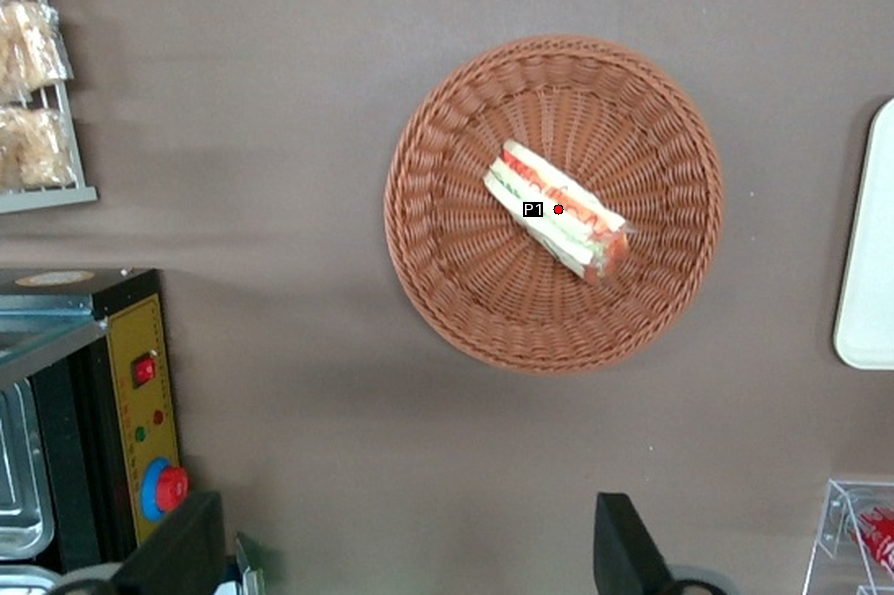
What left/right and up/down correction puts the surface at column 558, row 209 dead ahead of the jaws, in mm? right by 91, up by 67
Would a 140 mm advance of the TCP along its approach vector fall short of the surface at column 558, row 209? Yes
